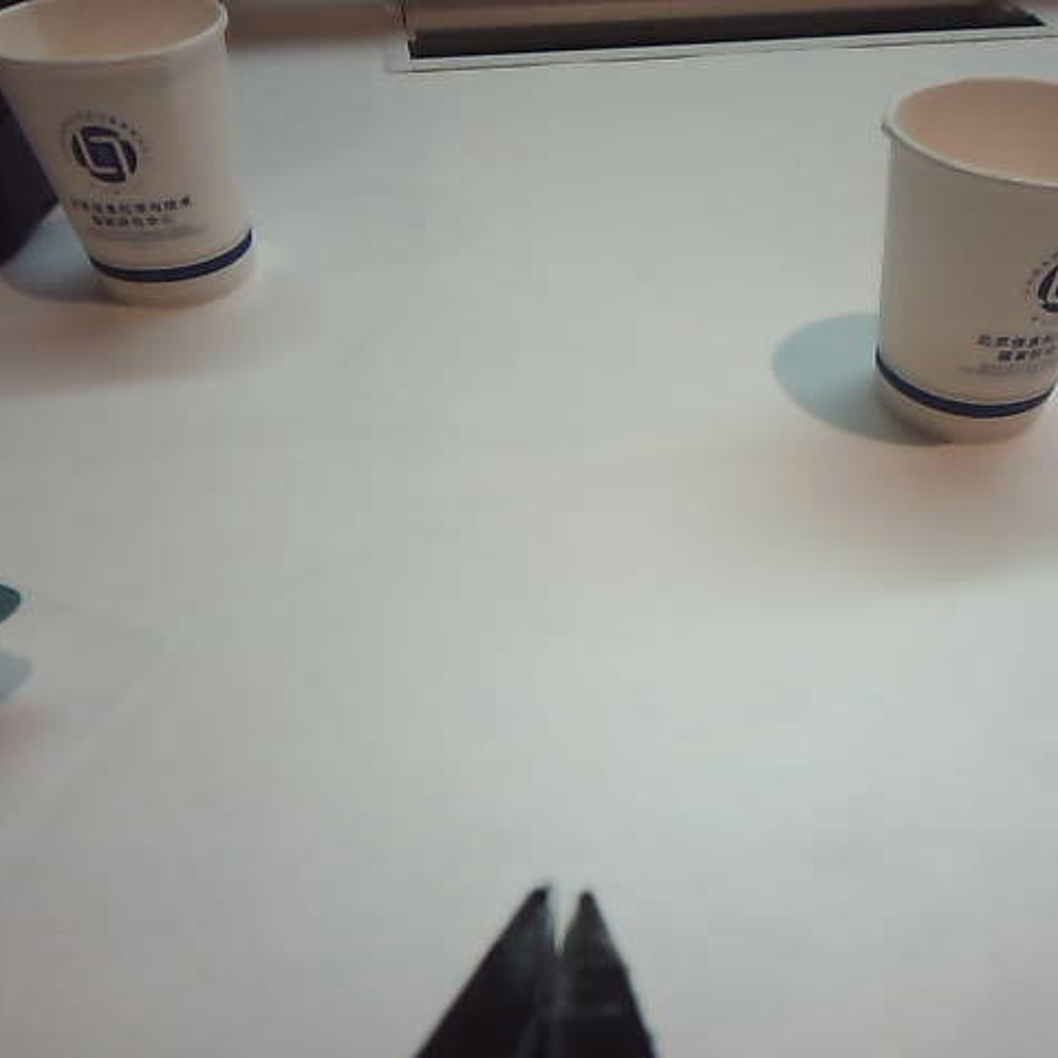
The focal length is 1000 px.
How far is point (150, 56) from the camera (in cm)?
29.0
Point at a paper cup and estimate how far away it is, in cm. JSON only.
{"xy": [1021, 188], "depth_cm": 24.2}
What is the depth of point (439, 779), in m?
0.21
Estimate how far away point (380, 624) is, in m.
0.25
